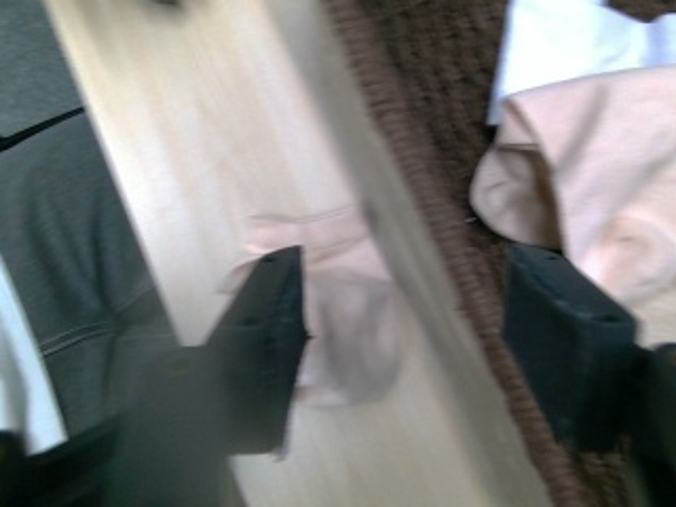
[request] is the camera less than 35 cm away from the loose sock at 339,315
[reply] Yes.
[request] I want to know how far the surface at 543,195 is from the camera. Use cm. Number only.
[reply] 24
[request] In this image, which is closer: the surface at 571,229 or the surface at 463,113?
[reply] surface at 571,229
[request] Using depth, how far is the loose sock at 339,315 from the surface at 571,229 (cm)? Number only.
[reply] 14
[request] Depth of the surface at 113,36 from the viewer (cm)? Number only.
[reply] 31
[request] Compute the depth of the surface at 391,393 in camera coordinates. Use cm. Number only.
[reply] 27
